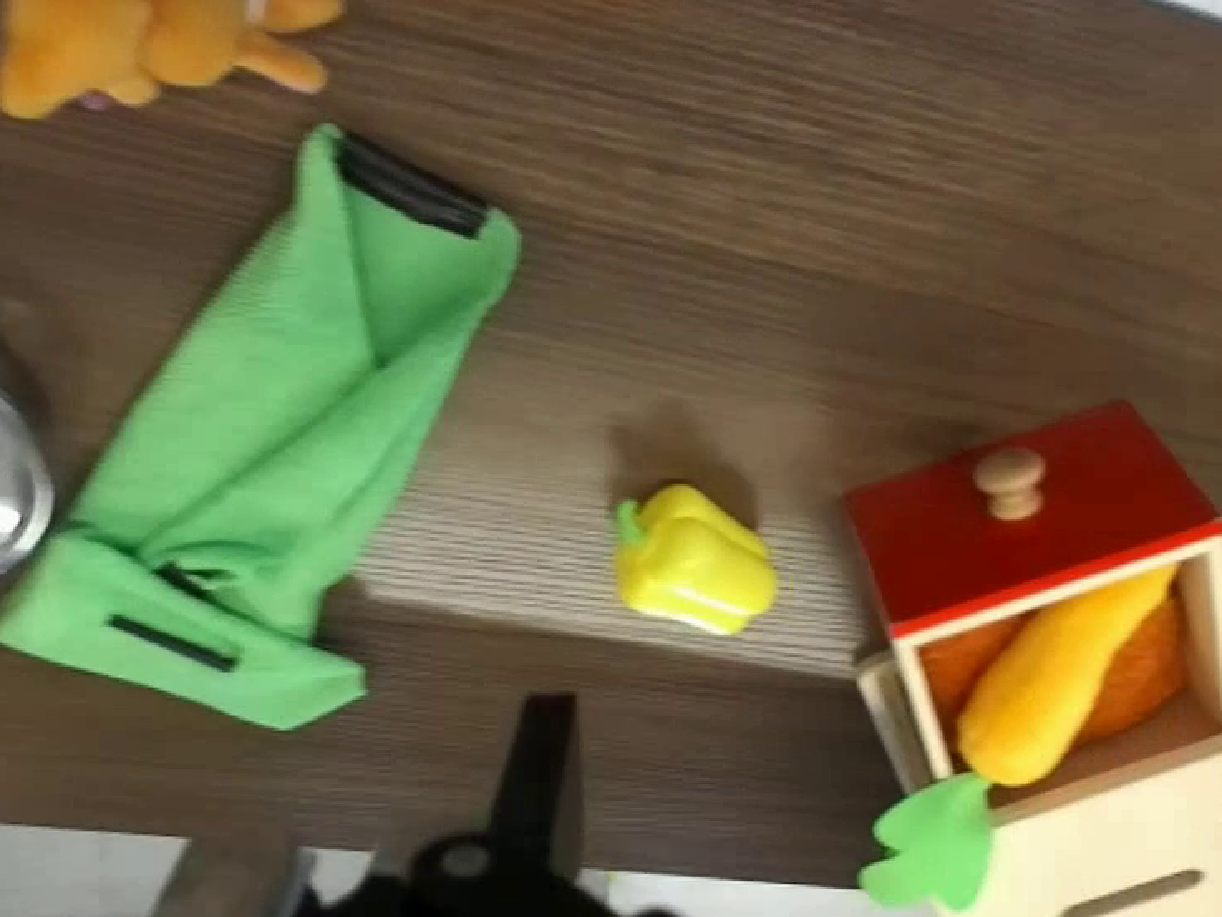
If only the right half of the picture were blacked out, would the round wooden knob be mostly blacked out too?
[A] yes [B] no
Answer:
A
After a pan to centre the round wooden knob that stops halfway, on which side of centre does the round wooden knob remain, left or right?
[A] right [B] left
Answer:
A
